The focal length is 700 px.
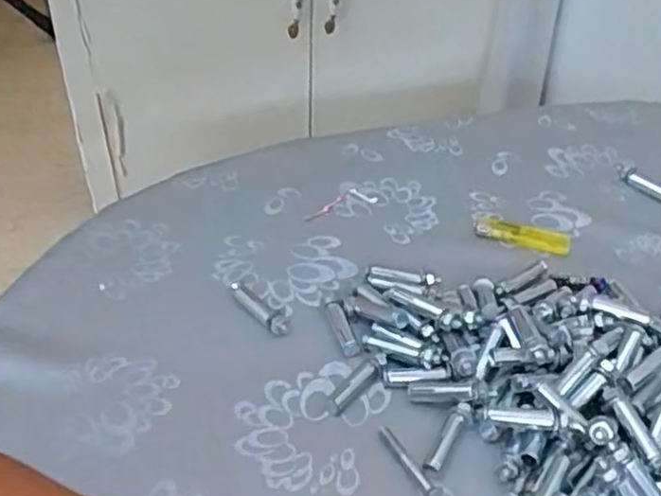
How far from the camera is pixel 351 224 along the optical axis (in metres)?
0.58

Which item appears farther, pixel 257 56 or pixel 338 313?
pixel 257 56

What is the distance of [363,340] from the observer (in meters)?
0.47

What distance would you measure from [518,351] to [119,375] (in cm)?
25.4

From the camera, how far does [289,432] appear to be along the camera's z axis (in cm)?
42.6

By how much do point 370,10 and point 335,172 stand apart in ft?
2.23

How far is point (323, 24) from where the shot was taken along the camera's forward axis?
1196 mm

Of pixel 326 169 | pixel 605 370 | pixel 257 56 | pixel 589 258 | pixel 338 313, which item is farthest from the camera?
pixel 257 56

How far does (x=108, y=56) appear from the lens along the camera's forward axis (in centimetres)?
127.5

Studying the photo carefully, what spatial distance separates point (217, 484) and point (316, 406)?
77 mm

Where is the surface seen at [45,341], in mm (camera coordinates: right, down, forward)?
(-184, 61, 472)

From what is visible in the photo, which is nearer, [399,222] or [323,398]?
[323,398]

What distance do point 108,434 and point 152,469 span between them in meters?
0.04

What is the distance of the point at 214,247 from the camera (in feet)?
1.78

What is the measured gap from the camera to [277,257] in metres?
0.54

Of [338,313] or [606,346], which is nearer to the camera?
[606,346]

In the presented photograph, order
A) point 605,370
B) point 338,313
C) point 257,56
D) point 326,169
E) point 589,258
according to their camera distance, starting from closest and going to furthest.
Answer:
point 605,370 < point 338,313 < point 589,258 < point 326,169 < point 257,56

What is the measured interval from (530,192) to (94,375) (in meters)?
0.38

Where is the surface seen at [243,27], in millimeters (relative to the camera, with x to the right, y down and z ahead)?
(-140, -362, 1180)

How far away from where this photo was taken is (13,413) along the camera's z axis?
0.44 m

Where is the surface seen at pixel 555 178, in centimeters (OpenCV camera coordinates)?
(20.7, -6.3, 63.2)

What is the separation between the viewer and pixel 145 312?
0.49 meters

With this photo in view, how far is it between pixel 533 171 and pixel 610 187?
0.07 meters
